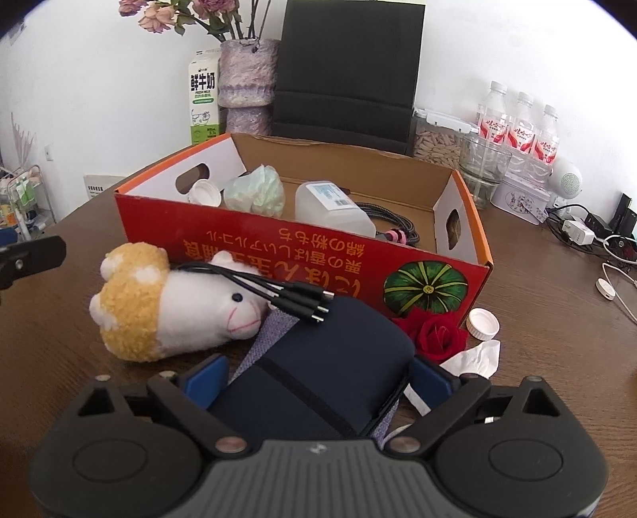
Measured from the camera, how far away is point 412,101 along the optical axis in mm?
403

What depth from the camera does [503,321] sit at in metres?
0.238

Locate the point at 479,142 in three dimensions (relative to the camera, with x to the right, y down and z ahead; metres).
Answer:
(0.271, -0.246, 0.404)

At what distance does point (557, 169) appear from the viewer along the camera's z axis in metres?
0.420

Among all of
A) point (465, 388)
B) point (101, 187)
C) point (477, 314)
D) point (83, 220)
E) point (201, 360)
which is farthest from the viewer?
point (101, 187)

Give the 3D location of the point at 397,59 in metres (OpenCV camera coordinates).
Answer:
(0.129, -0.374, 0.366)

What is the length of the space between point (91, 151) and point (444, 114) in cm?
122.8

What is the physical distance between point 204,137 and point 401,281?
1.983 ft

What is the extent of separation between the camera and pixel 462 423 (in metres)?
0.066

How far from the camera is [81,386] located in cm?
15.5

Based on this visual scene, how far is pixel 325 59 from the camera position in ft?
1.333

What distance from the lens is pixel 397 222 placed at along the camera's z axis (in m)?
0.339

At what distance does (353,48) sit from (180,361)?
0.521m

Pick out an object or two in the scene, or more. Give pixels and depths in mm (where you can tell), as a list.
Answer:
- black multi-head cable (279,291)
- crumpled tissue (474,359): 156 mm
- navy pouch (331,359)
- white cap (484,324): 222 mm
- yellow-and-white plush sheep (159,315): 157 mm
- red cardboard box (279,247): 211 mm

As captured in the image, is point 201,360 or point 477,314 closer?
point 201,360

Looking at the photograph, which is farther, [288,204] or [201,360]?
[288,204]

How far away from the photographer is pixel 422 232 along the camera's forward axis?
0.339 metres

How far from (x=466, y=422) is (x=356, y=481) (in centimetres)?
4.1
